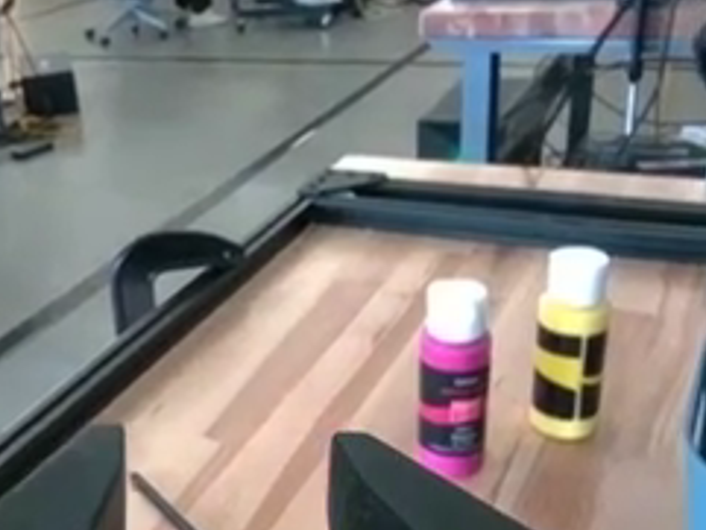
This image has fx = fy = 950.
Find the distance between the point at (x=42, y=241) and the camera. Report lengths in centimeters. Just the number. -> 313.2
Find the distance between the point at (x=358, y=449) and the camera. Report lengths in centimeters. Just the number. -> 10.1
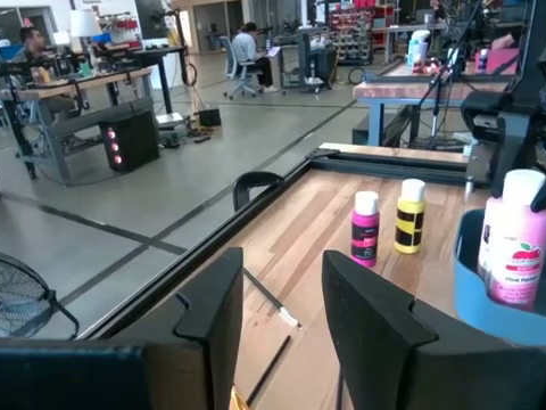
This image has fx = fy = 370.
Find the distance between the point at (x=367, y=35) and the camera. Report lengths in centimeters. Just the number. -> 528.5
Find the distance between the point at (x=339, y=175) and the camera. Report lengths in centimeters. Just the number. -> 78.1
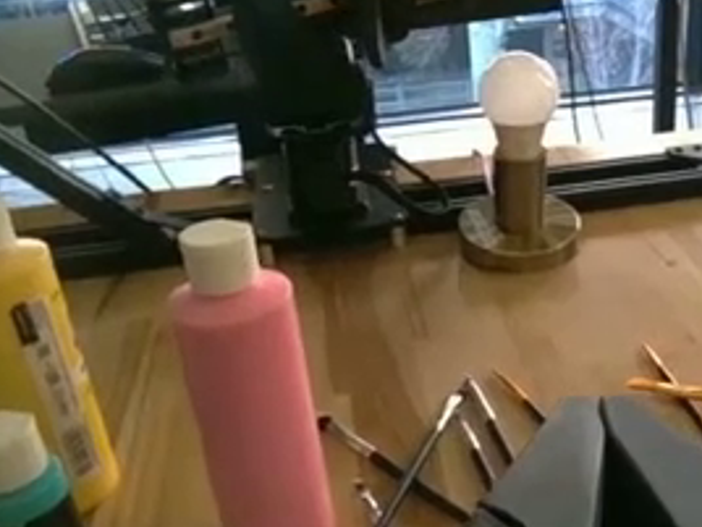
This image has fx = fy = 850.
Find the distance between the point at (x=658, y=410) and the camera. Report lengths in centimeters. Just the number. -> 46.0
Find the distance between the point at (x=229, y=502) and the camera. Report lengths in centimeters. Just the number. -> 38.4
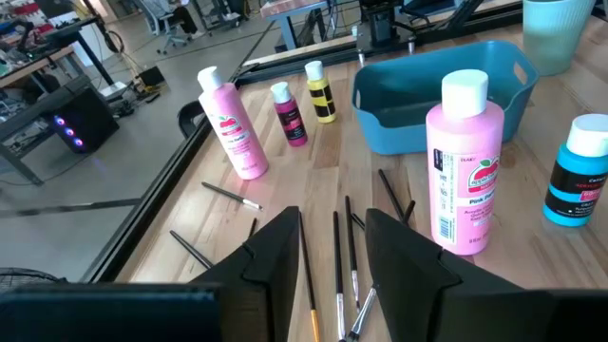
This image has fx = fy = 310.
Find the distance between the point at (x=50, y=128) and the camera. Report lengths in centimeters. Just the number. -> 290.6
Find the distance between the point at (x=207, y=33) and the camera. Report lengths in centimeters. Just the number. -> 551.7
